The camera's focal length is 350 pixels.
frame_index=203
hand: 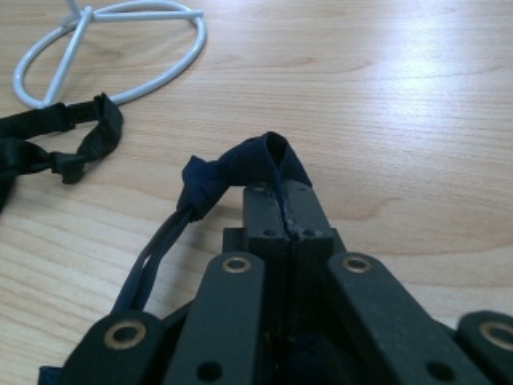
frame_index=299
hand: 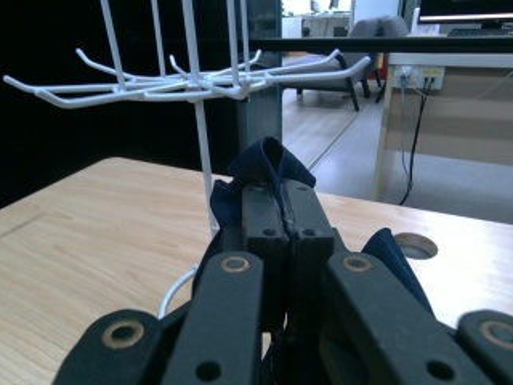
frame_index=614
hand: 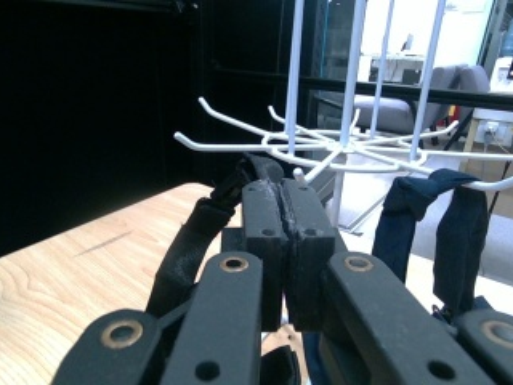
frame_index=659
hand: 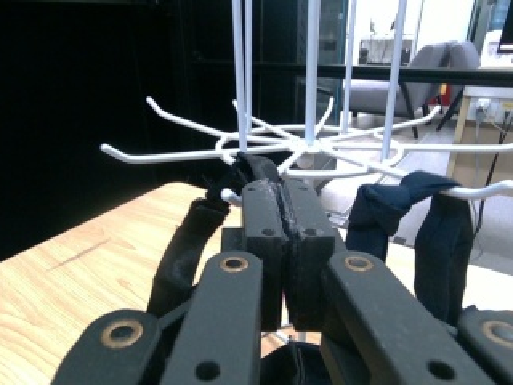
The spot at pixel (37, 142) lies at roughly 999 millimetres from the camera.
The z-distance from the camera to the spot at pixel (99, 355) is 52 millimetres.
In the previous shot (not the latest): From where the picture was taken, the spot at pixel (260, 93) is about 1401 millimetres away.
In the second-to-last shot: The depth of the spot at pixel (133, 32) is 1156 millimetres.
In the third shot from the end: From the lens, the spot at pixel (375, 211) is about 458 millimetres away.
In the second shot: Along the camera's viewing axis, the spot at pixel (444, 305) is 314 millimetres out.
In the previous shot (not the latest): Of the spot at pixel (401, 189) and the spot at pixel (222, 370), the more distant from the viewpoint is the spot at pixel (401, 189).
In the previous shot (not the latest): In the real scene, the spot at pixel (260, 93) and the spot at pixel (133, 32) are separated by 513 millimetres, point to point.
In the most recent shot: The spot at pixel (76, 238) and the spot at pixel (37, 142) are 668 millimetres apart.
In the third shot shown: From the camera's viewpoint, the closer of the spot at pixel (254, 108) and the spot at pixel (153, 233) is the spot at pixel (153, 233).
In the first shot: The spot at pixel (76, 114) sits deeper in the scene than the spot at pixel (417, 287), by 69 millimetres.
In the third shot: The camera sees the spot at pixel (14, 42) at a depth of 882 millimetres.
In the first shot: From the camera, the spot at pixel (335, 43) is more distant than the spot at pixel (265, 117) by 33 millimetres.
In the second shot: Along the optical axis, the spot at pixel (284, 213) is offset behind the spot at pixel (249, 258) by 21 millimetres.
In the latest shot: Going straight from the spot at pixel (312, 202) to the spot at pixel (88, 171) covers 1218 millimetres.
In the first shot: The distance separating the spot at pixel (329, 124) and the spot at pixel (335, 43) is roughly 72 millimetres.
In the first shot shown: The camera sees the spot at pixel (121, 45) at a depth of 247 millimetres.
